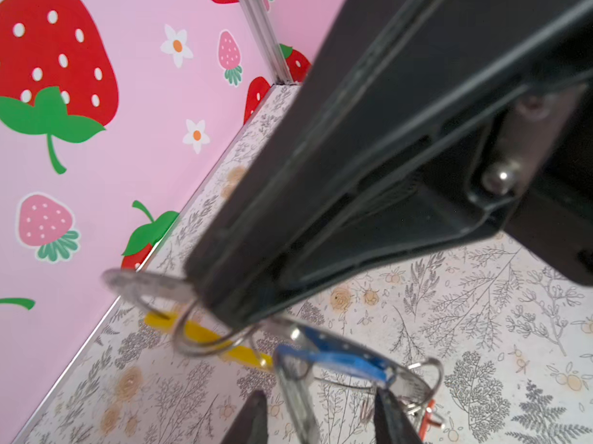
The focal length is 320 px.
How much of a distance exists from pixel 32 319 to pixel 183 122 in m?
0.373

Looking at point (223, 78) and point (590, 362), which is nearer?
point (590, 362)

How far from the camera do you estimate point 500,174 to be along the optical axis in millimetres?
69

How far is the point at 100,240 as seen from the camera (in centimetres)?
55.1

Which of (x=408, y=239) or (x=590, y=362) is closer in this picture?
(x=408, y=239)

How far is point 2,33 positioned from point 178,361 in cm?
43.6

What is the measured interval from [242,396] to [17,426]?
0.360 meters

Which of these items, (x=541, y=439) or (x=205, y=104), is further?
(x=205, y=104)

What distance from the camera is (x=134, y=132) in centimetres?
56.5

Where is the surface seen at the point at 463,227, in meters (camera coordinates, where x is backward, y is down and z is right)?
(-0.079, 0.002, 0.043)

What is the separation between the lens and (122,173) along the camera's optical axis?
560 millimetres

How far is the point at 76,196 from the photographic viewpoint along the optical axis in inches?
20.19

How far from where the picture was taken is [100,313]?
0.563 m

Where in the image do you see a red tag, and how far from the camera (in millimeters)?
(426,419), 289 millimeters

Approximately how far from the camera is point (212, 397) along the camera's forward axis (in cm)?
40.6

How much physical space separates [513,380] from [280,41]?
0.750 metres

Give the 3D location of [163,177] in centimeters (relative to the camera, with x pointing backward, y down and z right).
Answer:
(-62.0, -7.7, -24.3)

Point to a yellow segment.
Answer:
(204,333)

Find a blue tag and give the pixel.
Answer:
(339,360)

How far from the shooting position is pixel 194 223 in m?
0.597
